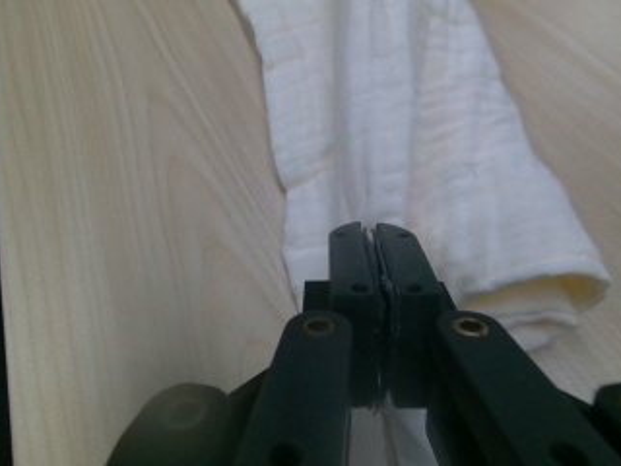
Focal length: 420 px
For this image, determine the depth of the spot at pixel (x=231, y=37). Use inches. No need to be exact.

I'd say 8 inches.

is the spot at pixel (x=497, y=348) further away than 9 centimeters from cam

No.

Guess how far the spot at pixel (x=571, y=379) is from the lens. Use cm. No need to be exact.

Close to 10 centimeters.

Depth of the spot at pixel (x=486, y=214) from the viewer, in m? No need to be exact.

It's about 0.10 meters away.

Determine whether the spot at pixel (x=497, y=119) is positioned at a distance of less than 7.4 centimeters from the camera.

No.

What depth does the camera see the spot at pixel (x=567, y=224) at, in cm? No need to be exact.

9 centimeters, roughly.

